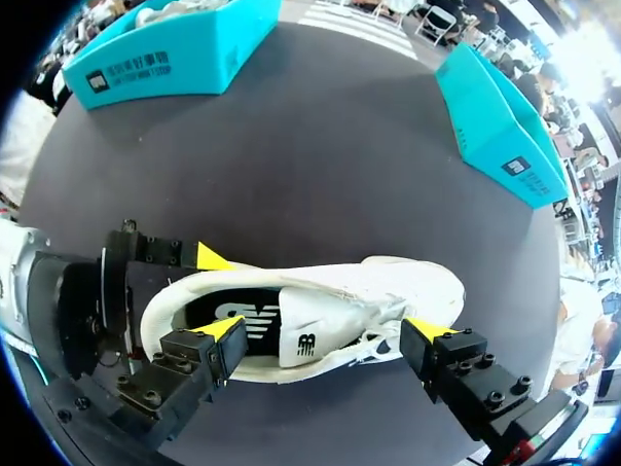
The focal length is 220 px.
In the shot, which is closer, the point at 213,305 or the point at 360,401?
the point at 213,305

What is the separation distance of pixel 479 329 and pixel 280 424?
32.0cm

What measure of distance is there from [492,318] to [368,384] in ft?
0.831

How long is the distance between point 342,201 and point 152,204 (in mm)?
223

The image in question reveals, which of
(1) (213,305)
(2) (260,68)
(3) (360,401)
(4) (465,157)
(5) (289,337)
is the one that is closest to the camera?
(5) (289,337)

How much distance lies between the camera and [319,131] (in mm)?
259

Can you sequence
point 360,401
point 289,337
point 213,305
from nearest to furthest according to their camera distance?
point 289,337 → point 213,305 → point 360,401

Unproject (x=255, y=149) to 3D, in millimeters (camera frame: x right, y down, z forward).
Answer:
(-66, -98, 237)

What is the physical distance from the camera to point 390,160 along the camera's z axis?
268mm

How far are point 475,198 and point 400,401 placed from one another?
34.3 cm

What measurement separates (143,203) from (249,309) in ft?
0.603

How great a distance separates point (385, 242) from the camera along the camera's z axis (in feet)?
0.785

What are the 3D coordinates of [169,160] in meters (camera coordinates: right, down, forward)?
(-0.175, -0.090, 0.215)

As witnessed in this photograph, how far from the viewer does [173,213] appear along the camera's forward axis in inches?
8.03

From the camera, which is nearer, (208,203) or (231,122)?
(208,203)

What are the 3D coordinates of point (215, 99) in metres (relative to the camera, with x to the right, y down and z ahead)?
(-0.139, -0.191, 0.246)

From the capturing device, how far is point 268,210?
0.735ft

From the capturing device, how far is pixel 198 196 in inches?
8.39

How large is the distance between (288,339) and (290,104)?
0.925 feet

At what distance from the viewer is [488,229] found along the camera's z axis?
11.21 inches

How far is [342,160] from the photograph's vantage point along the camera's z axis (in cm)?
25.4

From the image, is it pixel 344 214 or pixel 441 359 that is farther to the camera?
pixel 344 214

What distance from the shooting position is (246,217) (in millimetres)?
218
